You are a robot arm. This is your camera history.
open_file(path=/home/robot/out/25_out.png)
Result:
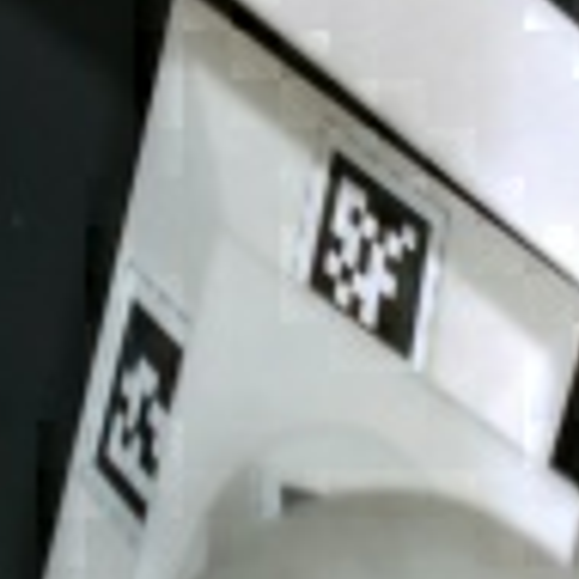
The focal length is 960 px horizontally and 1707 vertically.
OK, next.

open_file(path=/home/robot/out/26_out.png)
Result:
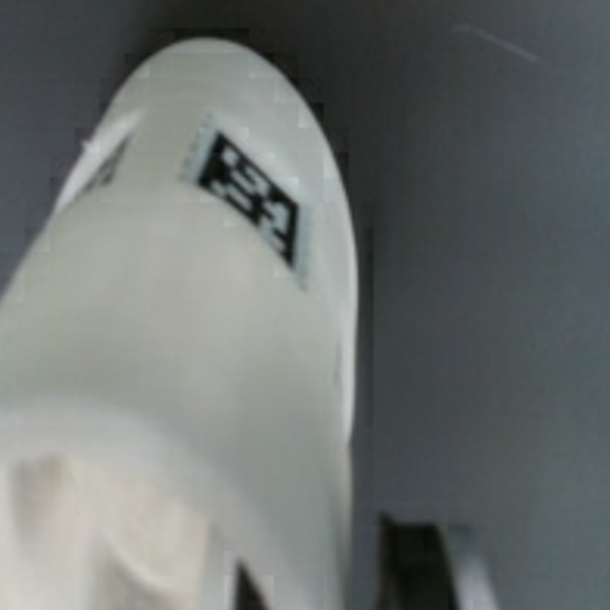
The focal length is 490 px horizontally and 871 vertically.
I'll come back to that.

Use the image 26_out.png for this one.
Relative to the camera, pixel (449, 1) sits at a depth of 0.142 m.
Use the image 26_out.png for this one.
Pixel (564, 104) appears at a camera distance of 0.148 m.
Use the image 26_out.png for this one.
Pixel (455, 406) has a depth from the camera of 0.167 m.
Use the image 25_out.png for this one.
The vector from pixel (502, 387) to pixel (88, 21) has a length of 0.086 m.
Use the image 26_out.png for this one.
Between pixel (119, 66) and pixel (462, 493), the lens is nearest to pixel (119, 66).
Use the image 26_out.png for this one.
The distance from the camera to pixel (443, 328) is 0.161 m.
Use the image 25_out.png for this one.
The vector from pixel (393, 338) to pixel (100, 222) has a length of 0.058 m.
